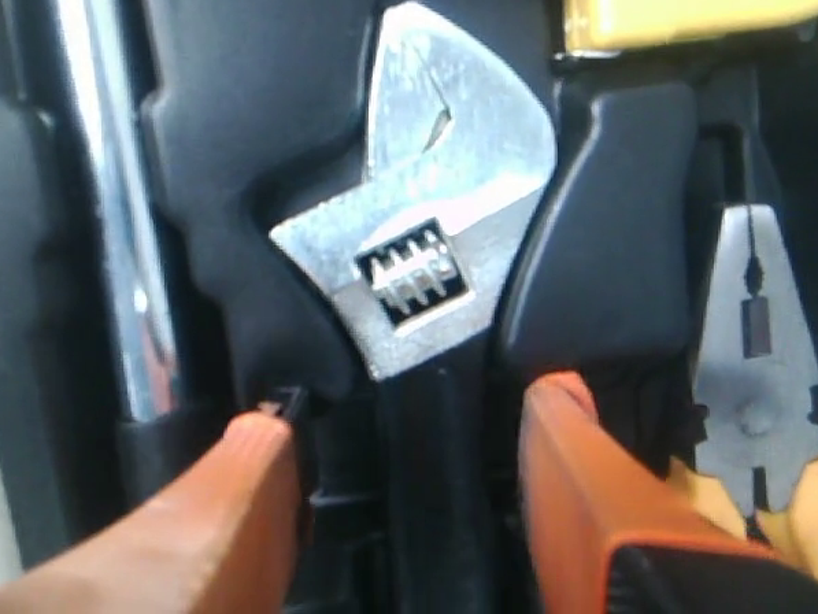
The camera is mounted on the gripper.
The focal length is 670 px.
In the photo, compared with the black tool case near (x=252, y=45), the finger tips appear lower.
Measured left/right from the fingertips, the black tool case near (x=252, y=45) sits 26 millimeters to the left.
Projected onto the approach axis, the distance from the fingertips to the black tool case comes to 9 millimeters.
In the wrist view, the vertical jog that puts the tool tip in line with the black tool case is 66 millimeters up.
